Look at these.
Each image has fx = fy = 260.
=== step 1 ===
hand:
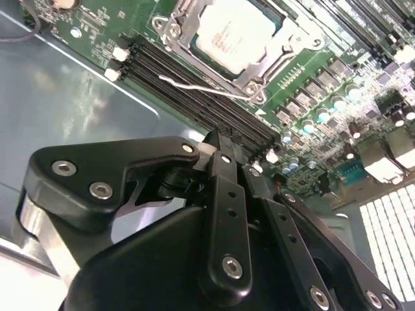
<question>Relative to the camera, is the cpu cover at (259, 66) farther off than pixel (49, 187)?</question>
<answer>Yep</answer>
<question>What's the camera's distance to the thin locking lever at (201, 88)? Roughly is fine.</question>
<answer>8 inches</answer>
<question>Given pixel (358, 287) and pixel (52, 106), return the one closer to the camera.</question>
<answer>Pixel (358, 287)</answer>
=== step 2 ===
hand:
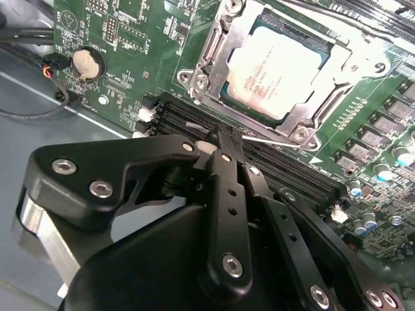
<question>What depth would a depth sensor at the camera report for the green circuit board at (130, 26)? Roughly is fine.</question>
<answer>6 inches</answer>
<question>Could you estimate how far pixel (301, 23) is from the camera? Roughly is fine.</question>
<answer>5 inches</answer>
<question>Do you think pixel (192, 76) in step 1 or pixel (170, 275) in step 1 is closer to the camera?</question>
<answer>Pixel (170, 275) in step 1</answer>
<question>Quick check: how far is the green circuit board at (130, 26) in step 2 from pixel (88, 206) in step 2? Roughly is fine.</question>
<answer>5 inches</answer>
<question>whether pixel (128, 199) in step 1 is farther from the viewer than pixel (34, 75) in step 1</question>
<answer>Nope</answer>
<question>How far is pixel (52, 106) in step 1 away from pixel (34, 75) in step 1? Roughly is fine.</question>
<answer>1 inch</answer>
